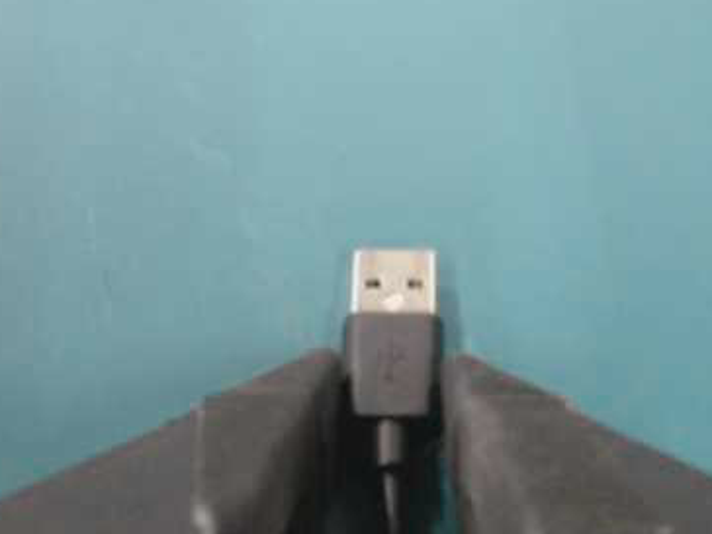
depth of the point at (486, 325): 0.17 metres
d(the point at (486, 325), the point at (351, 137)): 0.03 metres
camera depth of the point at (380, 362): 0.16 metres
